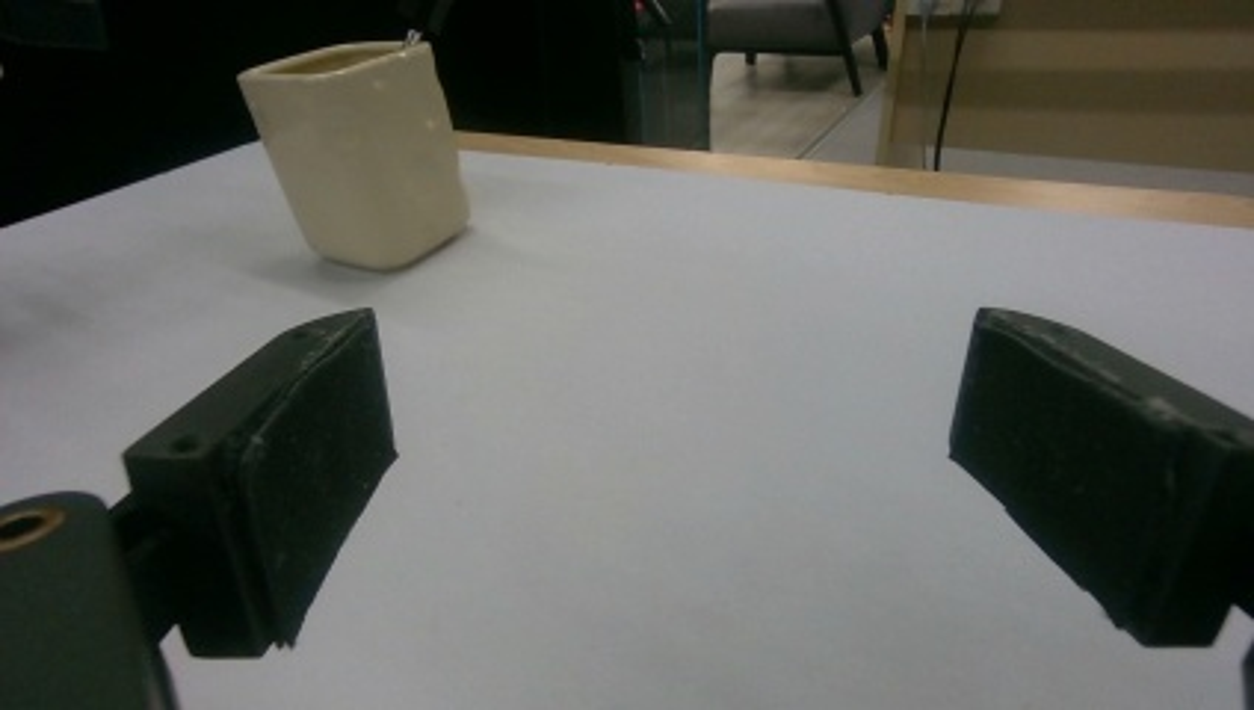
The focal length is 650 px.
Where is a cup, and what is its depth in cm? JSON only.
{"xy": [359, 149], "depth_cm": 32.4}
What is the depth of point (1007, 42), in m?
1.303
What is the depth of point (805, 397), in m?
0.246
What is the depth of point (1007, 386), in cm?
8.5
